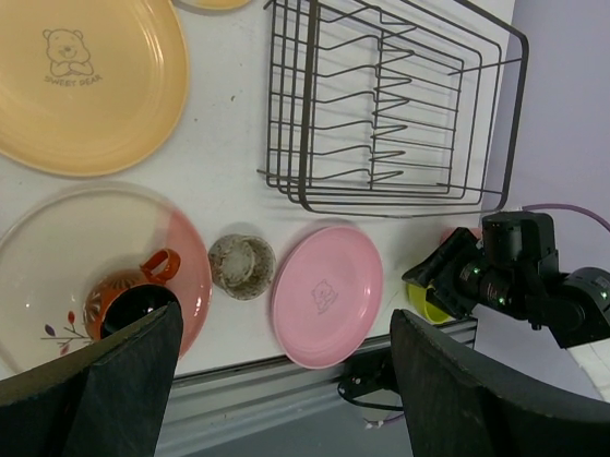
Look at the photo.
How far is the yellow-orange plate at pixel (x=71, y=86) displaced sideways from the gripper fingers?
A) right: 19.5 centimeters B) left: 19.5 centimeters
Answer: B
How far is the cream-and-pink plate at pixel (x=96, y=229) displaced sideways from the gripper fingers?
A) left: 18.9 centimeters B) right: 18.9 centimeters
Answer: A
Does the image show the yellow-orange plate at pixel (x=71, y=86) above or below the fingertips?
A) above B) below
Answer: A
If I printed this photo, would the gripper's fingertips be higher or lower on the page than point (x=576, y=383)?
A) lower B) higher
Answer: B
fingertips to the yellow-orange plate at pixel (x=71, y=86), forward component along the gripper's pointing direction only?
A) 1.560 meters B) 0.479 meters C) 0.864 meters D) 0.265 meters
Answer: D
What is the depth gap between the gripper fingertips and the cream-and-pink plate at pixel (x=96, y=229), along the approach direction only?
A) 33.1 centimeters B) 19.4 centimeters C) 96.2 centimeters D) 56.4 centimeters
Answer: B
